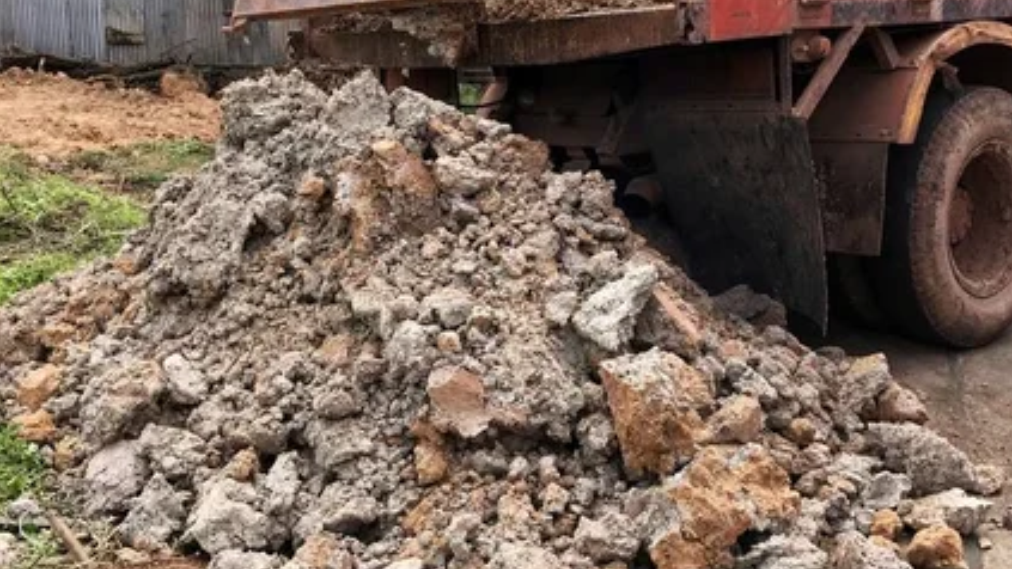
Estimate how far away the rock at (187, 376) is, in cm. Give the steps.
Edge pixels: (180, 353), (180, 404)
Actual size ≈ 15.7 cm
Size in pixels = 404 − 353 = 51 px
Focal length ≈ 1230 px
Distance from the camera = focal length × actual size / size in pixels = 1230 × 15.7 / 51 = 378.6 cm
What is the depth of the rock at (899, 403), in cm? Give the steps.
Edge pixels: (875, 409), (926, 409)
Actual size ≈ 16.6 cm
Size in pixels = 926 − 875 = 51 px
Distance from the camera = focal length × actual size / size in pixels = 1230 × 16.6 / 51 = 400.4 cm
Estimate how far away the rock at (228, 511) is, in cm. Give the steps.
Edge pixels: (183, 533), (285, 533)
Actual size ≈ 26.5 cm
Size in pixels = 285 − 183 = 102 px
Distance from the camera = focal length × actual size / size in pixels = 1230 × 26.5 / 102 = 319.6 cm
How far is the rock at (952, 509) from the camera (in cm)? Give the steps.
Edge pixels: (902, 505), (988, 514)
Actual size ≈ 23.6 cm
Size in pixels = √((988 − 902)² + (514 − 505)²) = 86 px
Distance from the camera = focal length × actual size / size in pixels = 1230 × 23.6 / 86 = 337.5 cm
